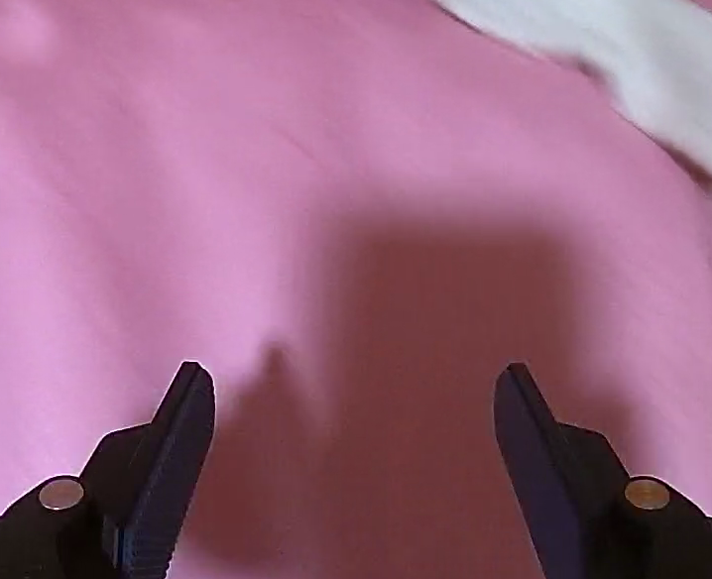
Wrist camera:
Q1. how far apart the bare bedspread located at x=8, y=179 and the surface at x=468, y=455
Roughly is fine. Reply in plain English.
A1. Close to 16 centimetres.

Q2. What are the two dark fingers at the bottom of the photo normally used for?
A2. Gripping and picking up objects

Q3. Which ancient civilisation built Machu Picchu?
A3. The Inca

Q4. Checking: how far is the bare bedspread located at x=8, y=179 from my camera right now? Roughly is fine. Reply in plain English.
A4. About 17 centimetres from the camera.

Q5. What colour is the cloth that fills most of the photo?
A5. Pink

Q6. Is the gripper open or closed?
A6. The gripper is open, with a wide gap between its fingers.

